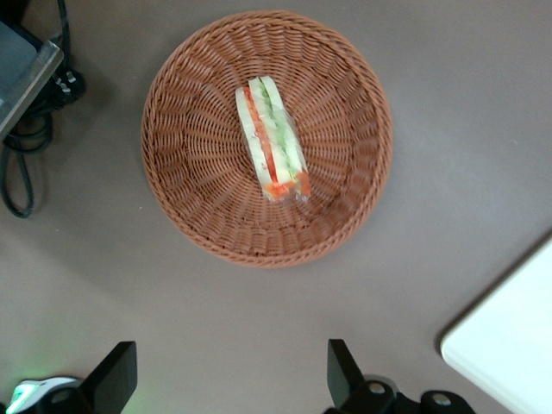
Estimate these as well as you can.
What depth would a depth sensor at the camera report for point column 147, row 206?
47.3cm
Point to the basket, then give the depth in cm. If something is missing from the image, reply "NOT_FOUND".
column 199, row 216, 43.5cm
